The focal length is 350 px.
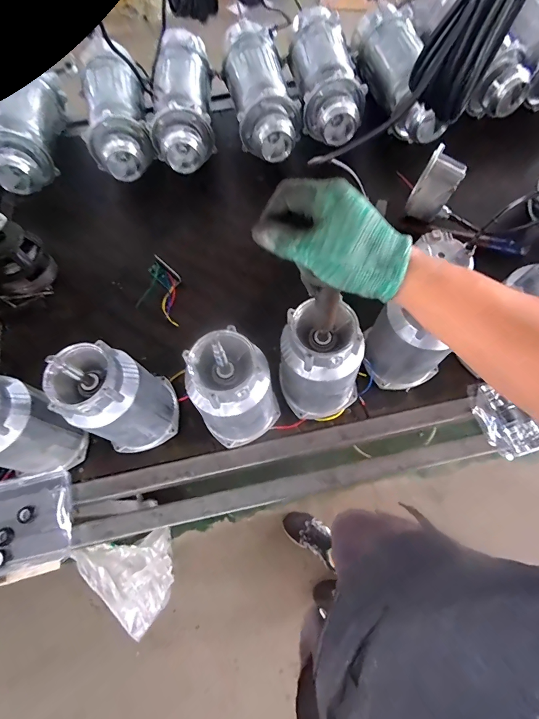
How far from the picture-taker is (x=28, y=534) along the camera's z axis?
0.595 metres

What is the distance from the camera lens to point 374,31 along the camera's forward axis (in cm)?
84.3

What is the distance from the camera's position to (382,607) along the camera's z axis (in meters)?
0.378

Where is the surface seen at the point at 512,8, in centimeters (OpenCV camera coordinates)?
(22.7, -32.8, 32.6)

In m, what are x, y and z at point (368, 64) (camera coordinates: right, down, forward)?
(0.253, -0.753, 0.890)

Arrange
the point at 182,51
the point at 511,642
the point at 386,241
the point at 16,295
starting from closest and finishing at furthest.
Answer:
the point at 511,642, the point at 386,241, the point at 16,295, the point at 182,51

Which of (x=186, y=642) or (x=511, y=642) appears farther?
(x=186, y=642)

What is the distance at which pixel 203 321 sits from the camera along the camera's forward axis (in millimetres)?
737

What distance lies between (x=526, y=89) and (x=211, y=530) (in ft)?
5.194

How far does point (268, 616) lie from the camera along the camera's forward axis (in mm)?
1246

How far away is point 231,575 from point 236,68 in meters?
1.577

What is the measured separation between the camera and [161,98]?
0.818 metres

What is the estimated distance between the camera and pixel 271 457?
2.023 feet

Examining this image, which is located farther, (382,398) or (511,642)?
(382,398)

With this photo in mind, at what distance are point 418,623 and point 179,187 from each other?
3.062 ft

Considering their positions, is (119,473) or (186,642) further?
(186,642)

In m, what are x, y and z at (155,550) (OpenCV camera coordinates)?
(-0.383, 0.645, 1.174)

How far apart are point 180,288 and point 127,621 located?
3.183 feet

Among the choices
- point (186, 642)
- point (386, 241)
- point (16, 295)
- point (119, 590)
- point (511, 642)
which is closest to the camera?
point (511, 642)

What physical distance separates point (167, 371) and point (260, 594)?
103.2 cm

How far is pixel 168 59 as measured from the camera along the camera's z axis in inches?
32.46

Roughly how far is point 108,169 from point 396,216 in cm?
67.8

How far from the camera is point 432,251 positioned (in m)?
0.677
